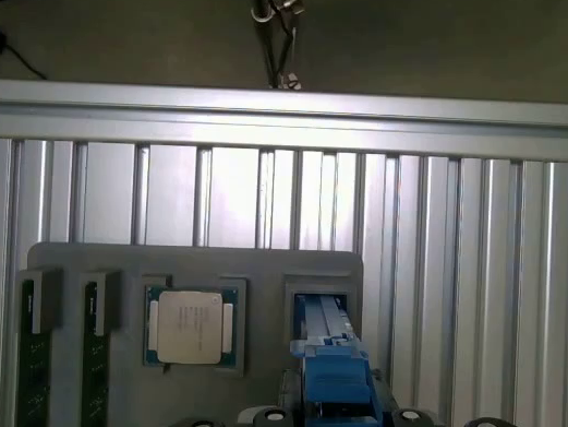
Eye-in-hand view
Input: Tell me how far into the scene point (34, 51) sits, measured from the camera.
A. 198.5 centimeters B. 111.9 centimeters C. 63.1 centimeters D. 35.5 centimeters
Output: B
Input: Find out if point (50, 395) is farther than 50 centimeters from the camera
A. Yes B. No
Output: B
Input: So how far away from us is point (63, 320) in this picture?
A. 10.0 centimeters B. 16.2 centimeters C. 26.3 centimeters
Output: C
